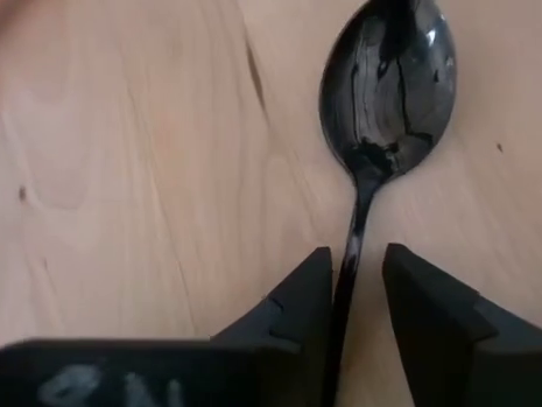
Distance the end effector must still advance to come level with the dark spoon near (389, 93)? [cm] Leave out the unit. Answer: 0.6
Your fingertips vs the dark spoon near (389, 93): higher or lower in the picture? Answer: lower
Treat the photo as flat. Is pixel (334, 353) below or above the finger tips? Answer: below
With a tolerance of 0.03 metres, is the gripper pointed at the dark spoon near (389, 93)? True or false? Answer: false
